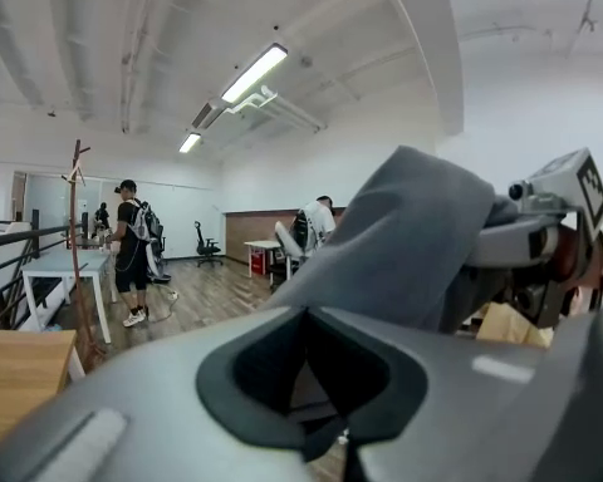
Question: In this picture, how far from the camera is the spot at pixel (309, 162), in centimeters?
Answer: roughly 318.9 cm

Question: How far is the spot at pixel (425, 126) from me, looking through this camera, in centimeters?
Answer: roughly 190.2 cm

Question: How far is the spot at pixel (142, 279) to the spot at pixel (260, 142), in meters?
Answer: roughly 3.677 m

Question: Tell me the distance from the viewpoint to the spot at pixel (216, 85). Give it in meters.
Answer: roughly 2.408 m

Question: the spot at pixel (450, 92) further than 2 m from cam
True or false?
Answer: false

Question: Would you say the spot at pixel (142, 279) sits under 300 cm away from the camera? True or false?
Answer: true

